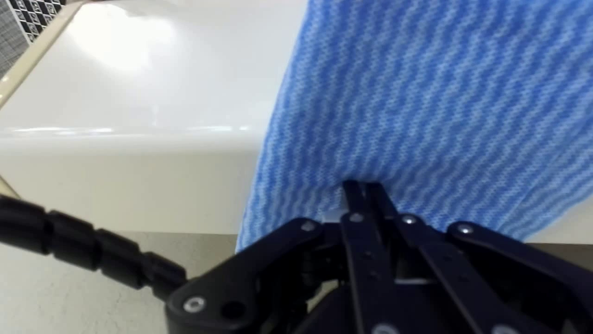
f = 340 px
Kindly provide the distance between point (304,109) and point (461,285). Give it in m.
0.089
Compute the depth of point (449,207) in camera coordinates. Give it in m.
0.171
Is point (265,254) nearer to the camera than point (304,109), or the other way round?
point (265,254)
Work out how much farther point (200,22) lies from the camera than point (535,210) does. Give it in m.
0.072
From this vantage point, how far off is point (147,110) (m)?
0.191
Please give distance of point (200,22) from point (265,254). Give it in m.
0.199
the depth at point (461,285) (m)?
0.085
